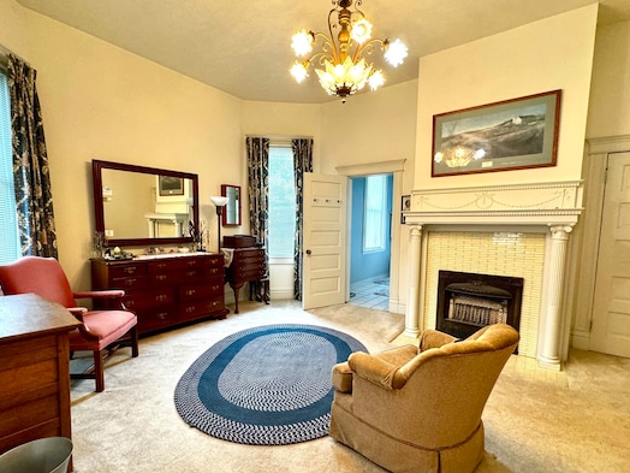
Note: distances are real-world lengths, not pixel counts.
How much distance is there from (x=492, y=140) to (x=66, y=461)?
13.3 ft

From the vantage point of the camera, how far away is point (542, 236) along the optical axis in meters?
3.13

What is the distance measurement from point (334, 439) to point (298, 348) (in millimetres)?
1393

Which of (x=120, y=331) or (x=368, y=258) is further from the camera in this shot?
(x=368, y=258)

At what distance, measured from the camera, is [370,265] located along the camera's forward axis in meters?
7.60

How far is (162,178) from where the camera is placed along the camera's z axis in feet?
13.5

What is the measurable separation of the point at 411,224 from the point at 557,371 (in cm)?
199

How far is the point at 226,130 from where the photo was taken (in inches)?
197

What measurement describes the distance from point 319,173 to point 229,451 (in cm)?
386

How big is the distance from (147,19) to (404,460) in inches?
168

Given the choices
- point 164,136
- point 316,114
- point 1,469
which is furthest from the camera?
point 316,114

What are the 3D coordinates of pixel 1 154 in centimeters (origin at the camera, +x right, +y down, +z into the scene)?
(-274, -71, 274)

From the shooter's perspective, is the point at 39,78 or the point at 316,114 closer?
the point at 39,78

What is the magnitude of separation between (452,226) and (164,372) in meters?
3.34

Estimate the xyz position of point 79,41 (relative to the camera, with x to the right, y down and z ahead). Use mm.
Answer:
(-2473, -2030, 3382)

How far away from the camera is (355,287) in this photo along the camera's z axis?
6.61 metres

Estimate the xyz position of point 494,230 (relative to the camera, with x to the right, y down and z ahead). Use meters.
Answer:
(1.90, -0.05, 3.37)

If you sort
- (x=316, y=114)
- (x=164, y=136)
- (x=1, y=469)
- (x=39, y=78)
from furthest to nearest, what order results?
1. (x=316, y=114)
2. (x=164, y=136)
3. (x=39, y=78)
4. (x=1, y=469)

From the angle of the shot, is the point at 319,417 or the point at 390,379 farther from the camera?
the point at 319,417

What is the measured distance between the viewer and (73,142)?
3343 millimetres

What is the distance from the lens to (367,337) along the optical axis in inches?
144

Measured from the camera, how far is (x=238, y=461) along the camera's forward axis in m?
1.71

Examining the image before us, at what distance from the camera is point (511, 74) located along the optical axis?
324 centimetres
